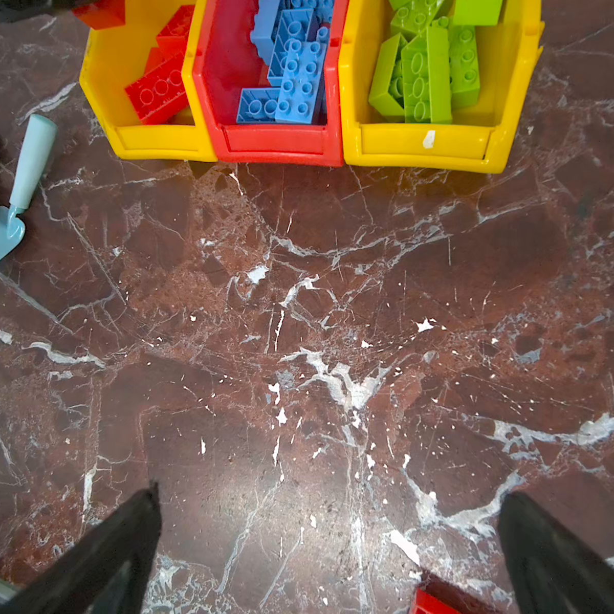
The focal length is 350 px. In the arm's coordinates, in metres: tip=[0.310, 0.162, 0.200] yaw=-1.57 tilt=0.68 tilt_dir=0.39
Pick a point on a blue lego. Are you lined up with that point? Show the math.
Blue lego: pixel (260, 99)
Spot straight below the gripper: (396, 416)
Error right in the image ≈ -0.115 m
Error up in the image ≈ 0.264 m
Image right, in the arm's axes = (cos(yaw), sin(yaw)) = (cos(-1.57), sin(-1.57)) = (0.001, -1.000)
Image up, in the arm's axes = (-sin(yaw), cos(yaw)) = (1.000, 0.001)
Move = error right × image right + error up × image up = -0.115 × (0.001, -1.000) + 0.264 × (1.000, 0.001) = (0.264, 0.115) m
Target = tip + move = (0.310, 0.162) + (0.264, 0.115) = (0.574, 0.277) m
Length of the move = √(0.264² + 0.115²) = 0.288 m
Lined up (within 0.02 m)? 0.288 ≥ 0.02, so no
